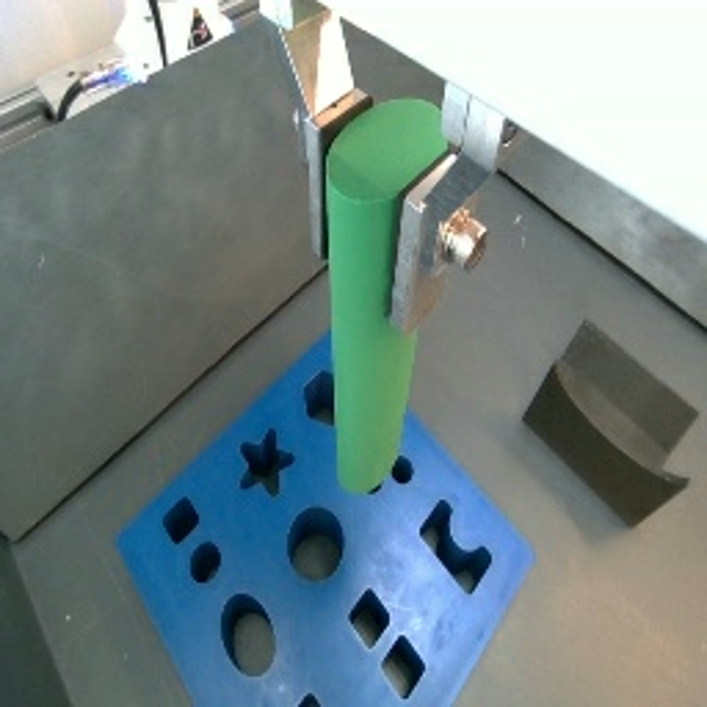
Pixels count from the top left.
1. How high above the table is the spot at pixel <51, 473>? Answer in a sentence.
Its height is 2.2cm.
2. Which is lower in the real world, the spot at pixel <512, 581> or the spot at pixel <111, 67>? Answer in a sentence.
It's the spot at pixel <512, 581>.
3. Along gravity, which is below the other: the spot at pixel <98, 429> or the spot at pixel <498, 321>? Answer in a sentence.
It's the spot at pixel <498, 321>.
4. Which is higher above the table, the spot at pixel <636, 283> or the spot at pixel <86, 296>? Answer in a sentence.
It's the spot at pixel <86, 296>.
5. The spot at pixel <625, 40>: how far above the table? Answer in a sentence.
It's 34.9cm up.
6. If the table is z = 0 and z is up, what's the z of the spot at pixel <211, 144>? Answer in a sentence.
Its height is 11.7cm.
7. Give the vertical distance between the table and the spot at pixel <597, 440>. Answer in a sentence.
It's 4.8cm up.
